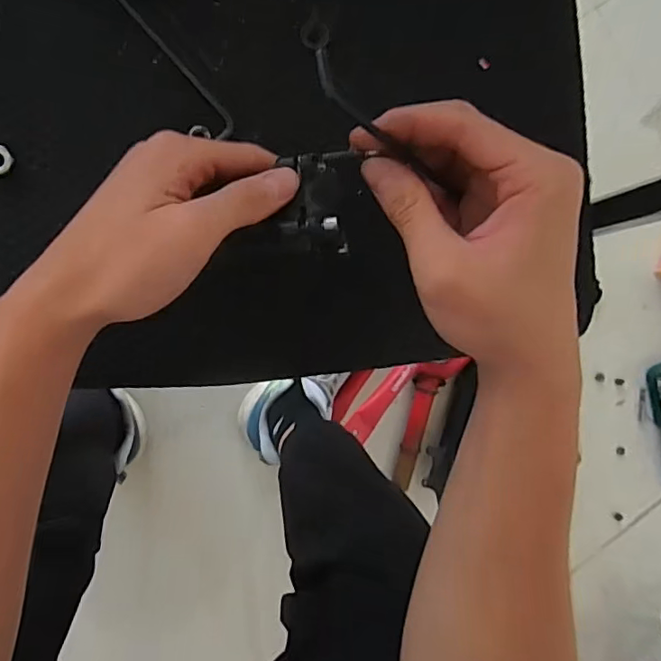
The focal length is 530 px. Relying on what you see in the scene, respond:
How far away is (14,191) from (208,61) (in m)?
0.14

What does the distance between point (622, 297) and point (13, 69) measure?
977 mm

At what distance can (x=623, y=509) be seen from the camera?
1042mm

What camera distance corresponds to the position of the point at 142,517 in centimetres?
75.4

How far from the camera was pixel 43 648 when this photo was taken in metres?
0.37

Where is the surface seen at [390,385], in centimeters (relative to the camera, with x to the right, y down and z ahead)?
(7.5, 7.1, 74.1)

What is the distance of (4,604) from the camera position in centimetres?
21.9

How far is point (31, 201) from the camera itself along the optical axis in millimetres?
283

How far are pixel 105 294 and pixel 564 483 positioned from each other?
21.2cm

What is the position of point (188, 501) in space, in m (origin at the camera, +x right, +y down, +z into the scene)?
(-0.214, 0.250, 0.782)

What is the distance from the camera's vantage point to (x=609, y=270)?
3.165 ft

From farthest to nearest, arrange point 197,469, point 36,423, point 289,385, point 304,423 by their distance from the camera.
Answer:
point 197,469 > point 289,385 > point 304,423 > point 36,423

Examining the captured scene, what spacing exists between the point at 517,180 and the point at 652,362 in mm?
933

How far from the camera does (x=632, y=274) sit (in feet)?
3.21

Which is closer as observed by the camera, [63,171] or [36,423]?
[36,423]

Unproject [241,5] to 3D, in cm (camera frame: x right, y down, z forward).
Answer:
(-5.6, -20.4, 31.3)

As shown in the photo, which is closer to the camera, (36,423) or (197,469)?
(36,423)

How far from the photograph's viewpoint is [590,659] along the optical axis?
1.18 m

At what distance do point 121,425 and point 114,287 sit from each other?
0.50 metres

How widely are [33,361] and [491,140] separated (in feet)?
0.67

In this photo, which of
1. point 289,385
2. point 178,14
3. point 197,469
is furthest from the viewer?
point 197,469

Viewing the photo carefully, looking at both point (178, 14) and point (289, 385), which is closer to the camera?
point (178, 14)

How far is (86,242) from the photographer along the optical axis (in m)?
0.21
